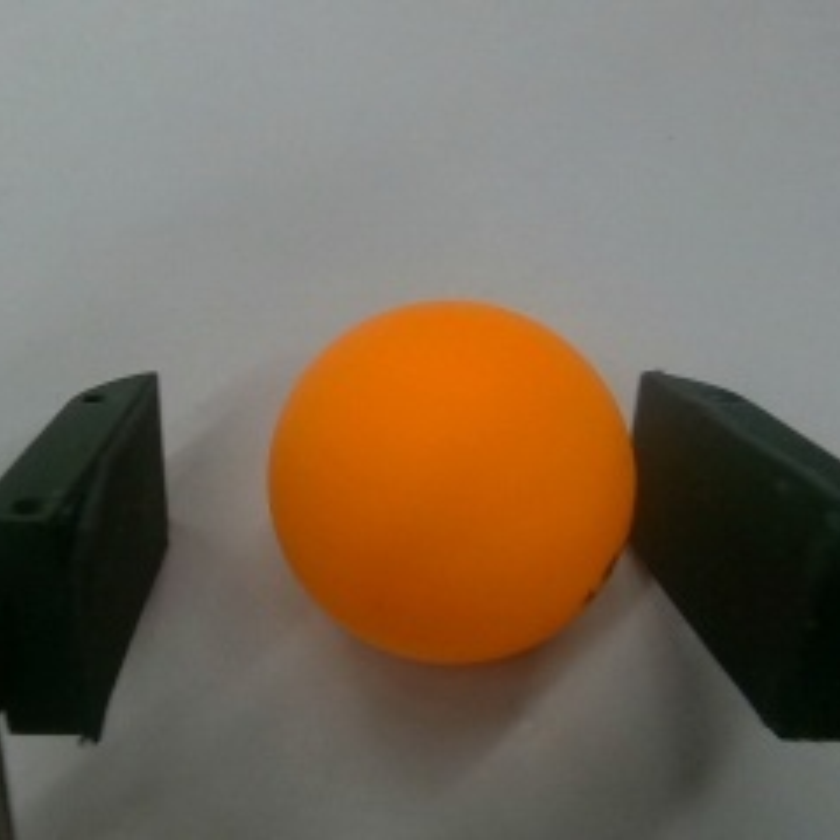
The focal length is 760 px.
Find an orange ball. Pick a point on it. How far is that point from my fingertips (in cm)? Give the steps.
Where the fingertips would meet: pixel (386, 433), depth ~ 11.2 cm
Orange ball: pixel (453, 477), depth ~ 7.1 cm
Ahead = object depth - fingertip depth = 7.1 - 11.2 = -4.1 cm
Right of the fingertips ~ 0.3 cm
Down from the fingertips ~ 0.3 cm
Straight-line distance = sqrt(ahead**2 + right**2 + down**2) = sqrt((-4.1)**2 + 0.3**2 + 0.3**2) = 4.1 cm
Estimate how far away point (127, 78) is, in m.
0.15
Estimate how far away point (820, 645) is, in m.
0.07
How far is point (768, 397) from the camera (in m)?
0.11
